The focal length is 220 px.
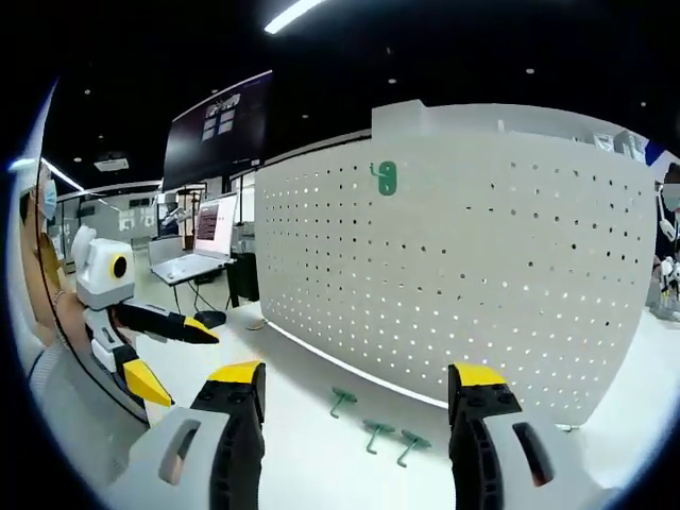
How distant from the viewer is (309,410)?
0.27m

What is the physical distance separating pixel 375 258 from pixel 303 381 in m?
0.24

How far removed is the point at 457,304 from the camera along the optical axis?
243mm

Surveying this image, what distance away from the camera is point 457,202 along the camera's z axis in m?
0.23

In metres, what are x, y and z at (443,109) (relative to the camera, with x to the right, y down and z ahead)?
(1.148, -1.924, 2.219)

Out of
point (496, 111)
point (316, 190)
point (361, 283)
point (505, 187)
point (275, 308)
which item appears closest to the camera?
point (505, 187)

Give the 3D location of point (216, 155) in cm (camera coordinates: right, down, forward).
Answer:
(-46.7, -35.9, 60.0)

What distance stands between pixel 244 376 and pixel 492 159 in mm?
276

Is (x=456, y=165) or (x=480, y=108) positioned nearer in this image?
(x=456, y=165)

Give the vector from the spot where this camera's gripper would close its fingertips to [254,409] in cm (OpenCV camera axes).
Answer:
(-4.8, 0.1, -6.3)

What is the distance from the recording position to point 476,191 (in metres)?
0.21

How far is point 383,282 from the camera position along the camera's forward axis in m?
0.30

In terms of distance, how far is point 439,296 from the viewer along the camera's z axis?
256 mm

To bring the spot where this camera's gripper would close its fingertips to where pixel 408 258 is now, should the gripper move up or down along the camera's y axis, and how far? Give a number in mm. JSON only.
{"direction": "up", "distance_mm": 58}

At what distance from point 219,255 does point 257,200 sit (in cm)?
38.9

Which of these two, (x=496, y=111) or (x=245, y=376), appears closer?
(x=245, y=376)

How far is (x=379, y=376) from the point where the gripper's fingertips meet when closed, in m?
0.25

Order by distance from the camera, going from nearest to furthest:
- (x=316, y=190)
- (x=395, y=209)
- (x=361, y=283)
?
1. (x=395, y=209)
2. (x=361, y=283)
3. (x=316, y=190)

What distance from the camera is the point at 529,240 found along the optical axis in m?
0.18

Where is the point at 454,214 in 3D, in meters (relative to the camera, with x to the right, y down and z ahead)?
(0.113, -0.053, 0.230)

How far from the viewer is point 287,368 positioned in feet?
1.20

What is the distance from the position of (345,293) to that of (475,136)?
0.28 m

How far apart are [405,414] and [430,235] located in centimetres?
25.1

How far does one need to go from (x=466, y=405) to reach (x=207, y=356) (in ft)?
1.55

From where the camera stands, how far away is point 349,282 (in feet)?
1.11

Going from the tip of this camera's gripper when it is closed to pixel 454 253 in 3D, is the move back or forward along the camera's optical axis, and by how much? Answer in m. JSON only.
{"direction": "forward", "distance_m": 0.110}

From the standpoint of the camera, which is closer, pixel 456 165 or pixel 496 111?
pixel 456 165
